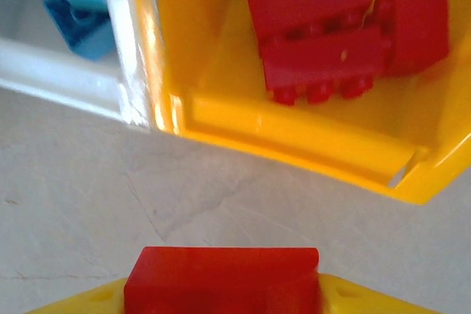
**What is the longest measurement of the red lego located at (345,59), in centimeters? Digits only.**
4.8

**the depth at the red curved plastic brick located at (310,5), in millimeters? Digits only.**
137

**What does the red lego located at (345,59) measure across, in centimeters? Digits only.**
2.4

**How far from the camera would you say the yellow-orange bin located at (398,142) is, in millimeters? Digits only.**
125

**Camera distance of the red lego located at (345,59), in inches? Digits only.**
5.3

